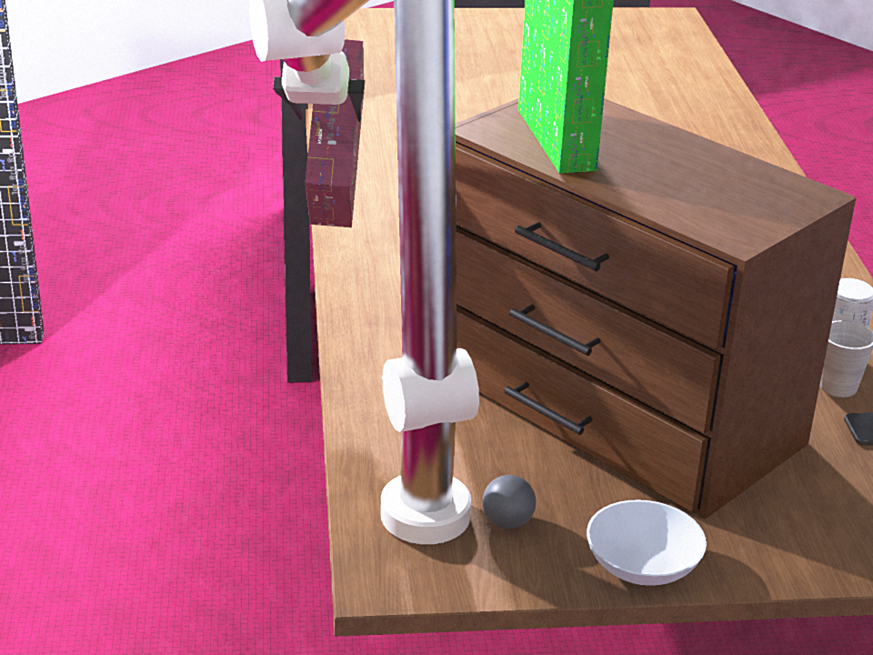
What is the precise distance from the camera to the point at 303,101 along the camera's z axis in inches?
78.59

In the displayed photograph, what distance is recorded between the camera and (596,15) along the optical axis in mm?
1867

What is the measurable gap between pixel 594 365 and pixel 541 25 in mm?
437

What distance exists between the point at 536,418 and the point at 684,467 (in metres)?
0.247

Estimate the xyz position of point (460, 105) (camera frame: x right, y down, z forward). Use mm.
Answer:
(47, -431, 3061)

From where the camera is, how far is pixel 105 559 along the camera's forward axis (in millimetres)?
2850

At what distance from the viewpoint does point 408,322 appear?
1810mm

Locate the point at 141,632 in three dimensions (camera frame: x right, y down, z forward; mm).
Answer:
(-505, 522, 2691)

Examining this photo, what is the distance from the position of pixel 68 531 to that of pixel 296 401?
0.591 m

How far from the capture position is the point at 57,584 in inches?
109.76

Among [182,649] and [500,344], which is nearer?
[500,344]

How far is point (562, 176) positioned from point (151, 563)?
1.268 m

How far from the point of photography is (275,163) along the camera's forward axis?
4.258 m

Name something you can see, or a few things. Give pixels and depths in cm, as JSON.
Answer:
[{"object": "box", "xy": [335, 153], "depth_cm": 207.8}, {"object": "ball", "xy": [509, 501], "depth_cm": 192.0}]

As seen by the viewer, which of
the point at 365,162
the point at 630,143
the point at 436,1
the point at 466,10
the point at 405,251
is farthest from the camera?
the point at 466,10

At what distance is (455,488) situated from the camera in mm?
1969

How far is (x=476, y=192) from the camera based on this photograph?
2054 millimetres

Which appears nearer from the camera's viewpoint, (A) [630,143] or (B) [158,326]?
(A) [630,143]
